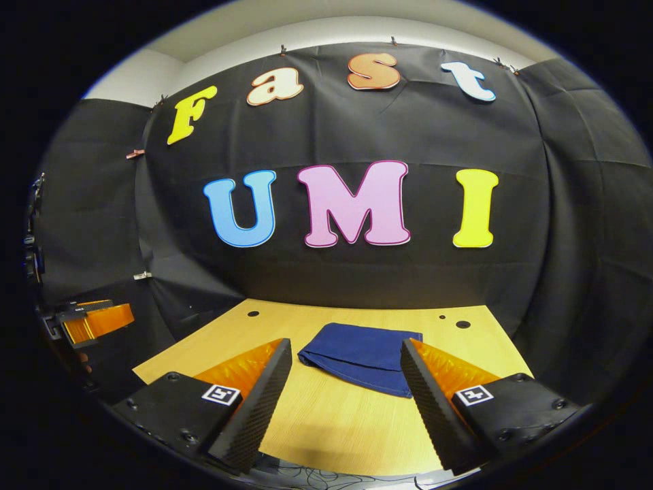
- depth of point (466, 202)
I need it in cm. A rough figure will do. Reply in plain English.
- The depth of point (466, 202) is 60 cm.
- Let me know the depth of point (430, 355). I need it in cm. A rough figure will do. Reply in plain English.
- Point (430, 355) has a depth from the camera of 10 cm.
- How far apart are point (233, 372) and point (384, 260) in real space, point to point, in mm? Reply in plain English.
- The distance from point (233, 372) to point (384, 260) is 694 mm.
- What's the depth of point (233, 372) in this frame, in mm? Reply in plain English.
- Along the camera's viewing axis, point (233, 372) is 90 mm out.
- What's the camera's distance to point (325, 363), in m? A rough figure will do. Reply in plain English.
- Point (325, 363) has a depth from the camera of 0.50 m.
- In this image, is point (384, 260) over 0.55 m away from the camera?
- yes
